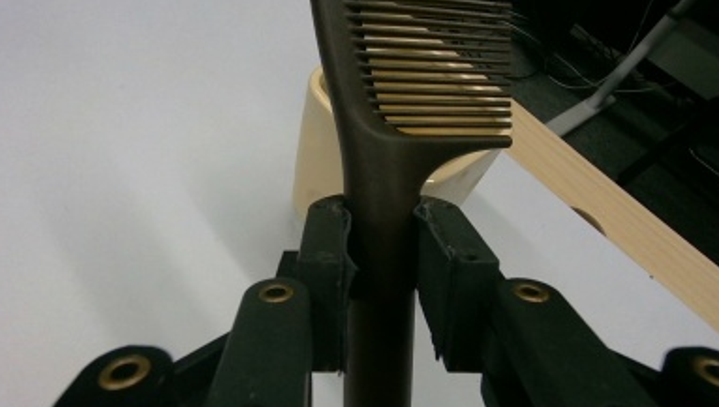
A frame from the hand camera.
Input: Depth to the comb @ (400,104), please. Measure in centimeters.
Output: 9.7 centimeters
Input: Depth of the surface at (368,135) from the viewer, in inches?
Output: 3.7 inches
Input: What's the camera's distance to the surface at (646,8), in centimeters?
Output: 141.3 centimeters
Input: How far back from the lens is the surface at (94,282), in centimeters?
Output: 21.9 centimeters
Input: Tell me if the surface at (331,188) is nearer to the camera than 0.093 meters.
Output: no
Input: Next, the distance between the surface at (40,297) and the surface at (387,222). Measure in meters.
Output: 0.215 meters
